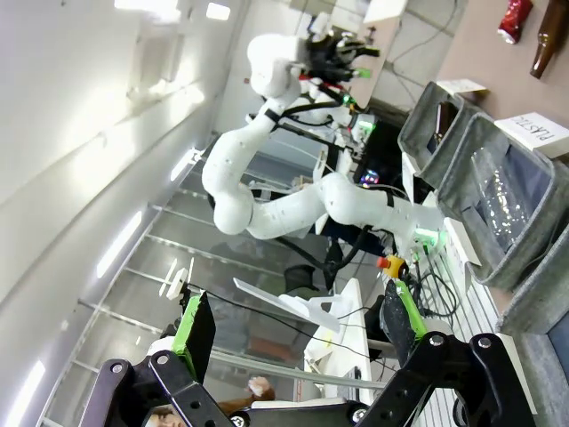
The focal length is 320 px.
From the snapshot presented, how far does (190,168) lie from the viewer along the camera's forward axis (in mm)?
5075

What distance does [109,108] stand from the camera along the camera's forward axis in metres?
2.27

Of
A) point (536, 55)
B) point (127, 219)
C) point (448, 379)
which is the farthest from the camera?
point (127, 219)

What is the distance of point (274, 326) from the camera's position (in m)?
3.51

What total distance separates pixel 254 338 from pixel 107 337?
5.079 feet

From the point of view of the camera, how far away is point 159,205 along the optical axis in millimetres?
4136

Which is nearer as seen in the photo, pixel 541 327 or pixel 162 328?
pixel 541 327

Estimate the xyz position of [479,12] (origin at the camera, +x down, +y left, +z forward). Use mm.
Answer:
(-618, -583, 699)

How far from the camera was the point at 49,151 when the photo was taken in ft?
5.51

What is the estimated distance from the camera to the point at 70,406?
184.4 centimetres

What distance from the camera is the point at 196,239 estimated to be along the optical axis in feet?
12.96

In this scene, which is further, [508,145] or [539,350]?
[508,145]

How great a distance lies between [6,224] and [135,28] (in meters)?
1.81

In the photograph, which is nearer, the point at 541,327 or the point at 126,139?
the point at 541,327

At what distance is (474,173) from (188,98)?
4.15m

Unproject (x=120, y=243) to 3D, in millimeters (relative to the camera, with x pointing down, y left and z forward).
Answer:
(252, 1759, 3171)

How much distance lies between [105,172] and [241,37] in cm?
394.5

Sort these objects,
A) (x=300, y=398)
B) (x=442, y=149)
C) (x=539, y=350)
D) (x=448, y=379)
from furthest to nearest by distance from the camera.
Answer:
(x=300, y=398) > (x=442, y=149) > (x=539, y=350) > (x=448, y=379)

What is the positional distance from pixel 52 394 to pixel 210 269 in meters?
2.25

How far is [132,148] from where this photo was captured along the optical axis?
2935 millimetres

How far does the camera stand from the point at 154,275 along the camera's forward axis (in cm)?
329.1

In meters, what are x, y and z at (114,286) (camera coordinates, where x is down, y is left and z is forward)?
(0.666, 1.714, 2.912)

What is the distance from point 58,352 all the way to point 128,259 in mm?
1330
